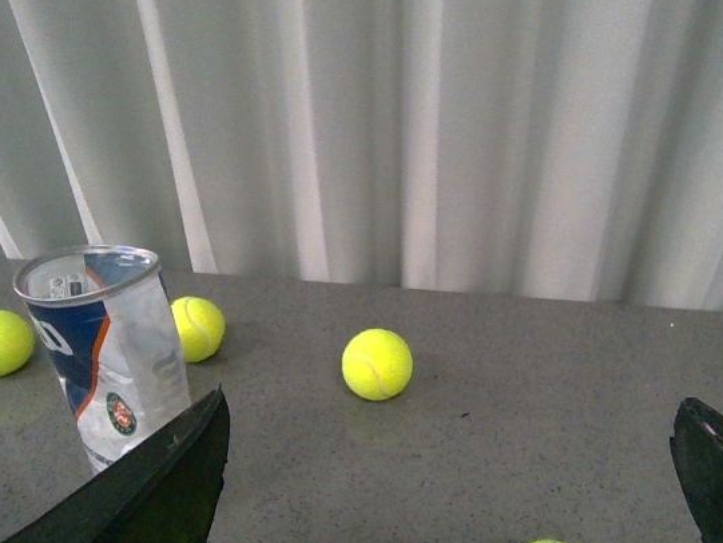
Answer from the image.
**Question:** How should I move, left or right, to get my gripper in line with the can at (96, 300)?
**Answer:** Left

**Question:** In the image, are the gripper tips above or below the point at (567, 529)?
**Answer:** Above

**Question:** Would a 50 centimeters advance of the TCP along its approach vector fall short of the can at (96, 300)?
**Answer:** No

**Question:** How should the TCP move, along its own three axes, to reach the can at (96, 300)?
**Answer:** 18.6 centimeters to the left / 9.1 centimeters down / 19.0 centimeters forward

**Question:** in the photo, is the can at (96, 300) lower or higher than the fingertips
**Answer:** Higher

